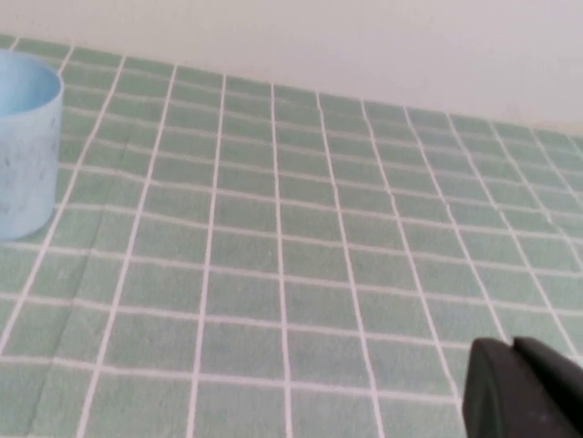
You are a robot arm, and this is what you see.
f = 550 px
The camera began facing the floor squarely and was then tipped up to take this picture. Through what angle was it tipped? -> 53 degrees.
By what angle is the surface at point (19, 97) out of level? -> 80 degrees.
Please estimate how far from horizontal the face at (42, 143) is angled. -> 85 degrees.
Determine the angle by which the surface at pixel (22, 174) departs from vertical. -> 6 degrees.
